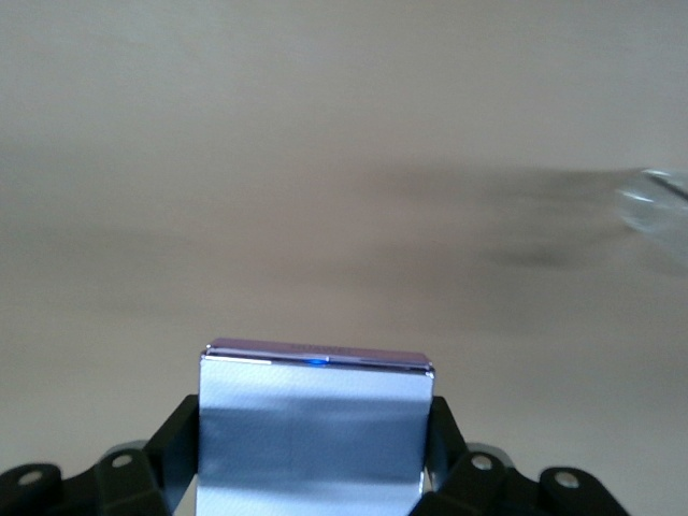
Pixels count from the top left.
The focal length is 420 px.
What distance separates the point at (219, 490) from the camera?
Roughly 13.8 centimeters

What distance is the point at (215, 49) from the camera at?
Roughly 37.1 centimeters

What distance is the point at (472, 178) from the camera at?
Roughly 41.1 centimeters

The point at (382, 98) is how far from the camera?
Roughly 38.5 centimeters

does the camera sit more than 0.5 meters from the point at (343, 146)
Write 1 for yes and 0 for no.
0

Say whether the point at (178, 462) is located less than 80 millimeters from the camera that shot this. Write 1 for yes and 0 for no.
0

